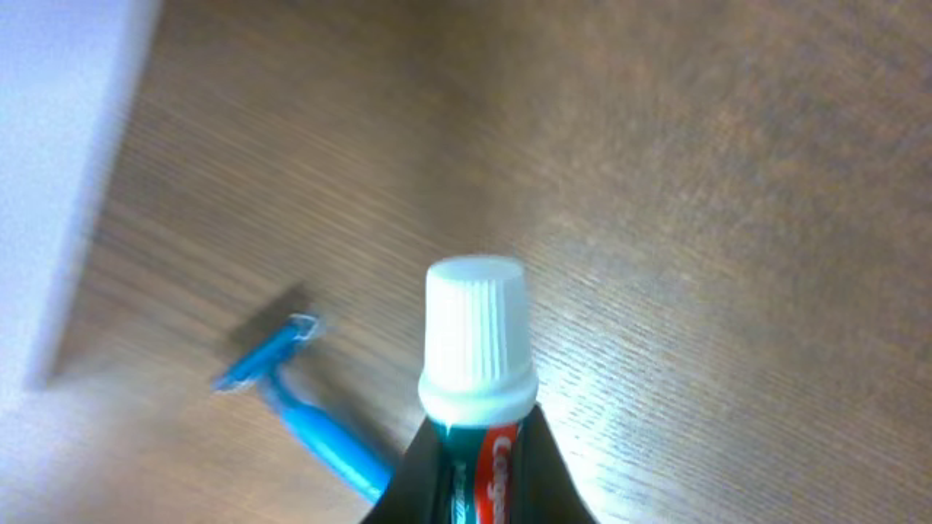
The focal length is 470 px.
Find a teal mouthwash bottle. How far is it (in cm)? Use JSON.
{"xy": [476, 387], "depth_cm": 7.7}
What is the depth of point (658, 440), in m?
0.169
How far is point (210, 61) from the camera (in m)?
0.136
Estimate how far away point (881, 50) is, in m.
0.126
